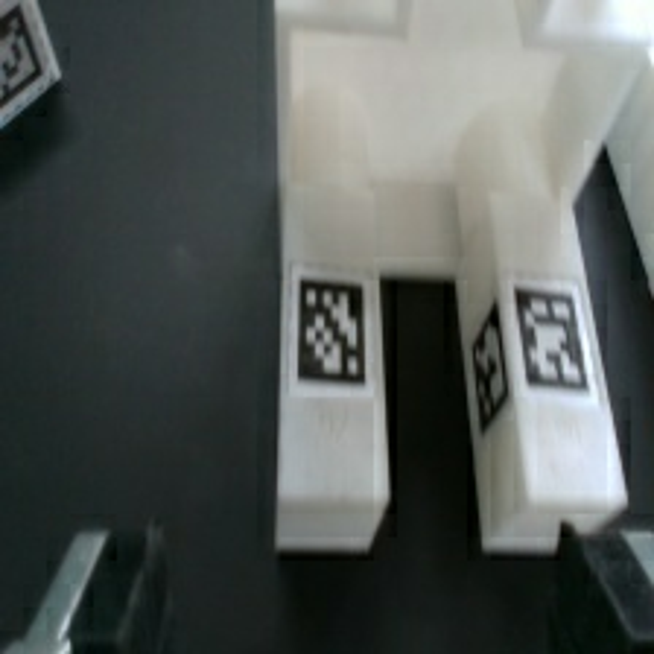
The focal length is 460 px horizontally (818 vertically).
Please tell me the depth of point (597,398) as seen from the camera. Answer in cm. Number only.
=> 13.8
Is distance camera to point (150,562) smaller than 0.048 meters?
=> nope
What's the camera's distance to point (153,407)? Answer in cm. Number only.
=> 15.9
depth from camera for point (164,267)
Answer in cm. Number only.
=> 17.5
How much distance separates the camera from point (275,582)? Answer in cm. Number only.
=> 14.6
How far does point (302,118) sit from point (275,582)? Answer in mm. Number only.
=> 89
